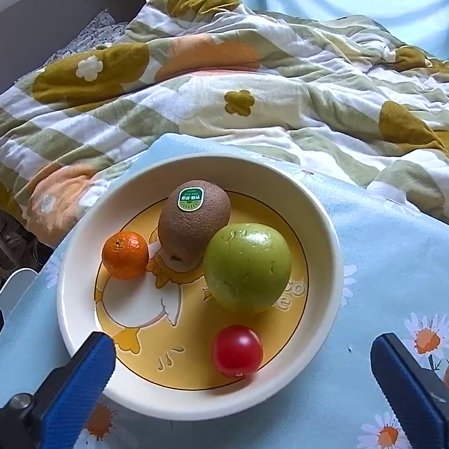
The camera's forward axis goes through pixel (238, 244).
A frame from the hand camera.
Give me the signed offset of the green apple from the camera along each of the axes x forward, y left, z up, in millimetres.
[167, -4, -9]
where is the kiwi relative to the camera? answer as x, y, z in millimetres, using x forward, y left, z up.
[205, 31, 20]
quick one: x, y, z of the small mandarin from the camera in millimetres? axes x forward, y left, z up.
[203, 81, -3]
